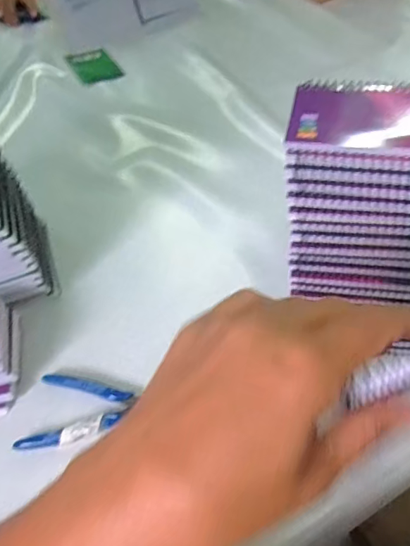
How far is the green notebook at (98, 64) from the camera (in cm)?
84.6
